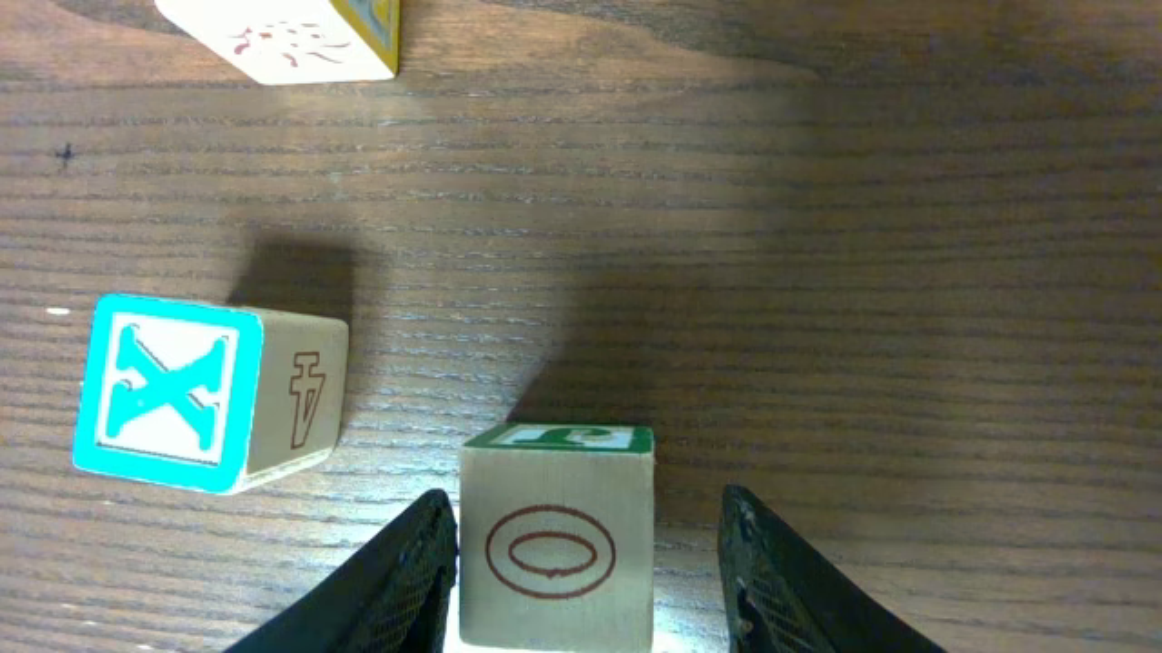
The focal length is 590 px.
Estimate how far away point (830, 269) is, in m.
0.113
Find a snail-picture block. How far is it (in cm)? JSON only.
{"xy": [554, 477], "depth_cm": 8.8}
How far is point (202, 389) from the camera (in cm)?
9.3
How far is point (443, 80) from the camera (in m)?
0.123
